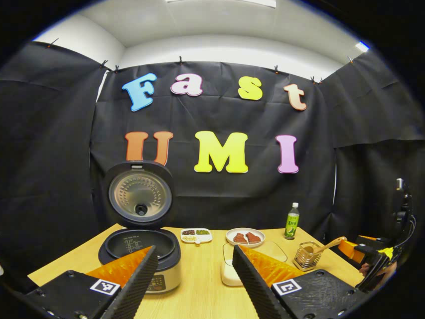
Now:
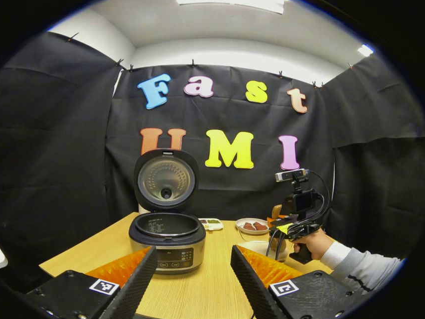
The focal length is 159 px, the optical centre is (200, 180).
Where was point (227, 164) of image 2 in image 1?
[219, 169]
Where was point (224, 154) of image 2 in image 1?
[215, 157]
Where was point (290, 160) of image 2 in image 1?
[288, 162]
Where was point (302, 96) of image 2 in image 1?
[300, 92]
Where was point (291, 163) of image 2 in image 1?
[289, 166]
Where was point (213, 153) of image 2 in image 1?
[203, 157]
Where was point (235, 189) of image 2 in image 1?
[228, 195]
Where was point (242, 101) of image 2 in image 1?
[234, 99]
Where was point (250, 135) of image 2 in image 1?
[244, 136]
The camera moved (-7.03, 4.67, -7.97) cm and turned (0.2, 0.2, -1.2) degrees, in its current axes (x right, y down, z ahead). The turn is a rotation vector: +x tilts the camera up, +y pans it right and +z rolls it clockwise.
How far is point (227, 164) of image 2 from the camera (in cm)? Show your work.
Match in image 1: (219, 169)
Lens distortion: small
Corrected for the turn = (219, 169) rotated by (-0.2, -0.2, 1.2) degrees = (219, 170)
Disparity in x = 219 − 227 = -8 px, too small to triangulate
Depth by eye ≈ 105.1 cm
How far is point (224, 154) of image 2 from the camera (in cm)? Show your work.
Match in image 1: (215, 157)
Lens distortion: too large to triangulate
Depth by eye ≈ 104.9 cm
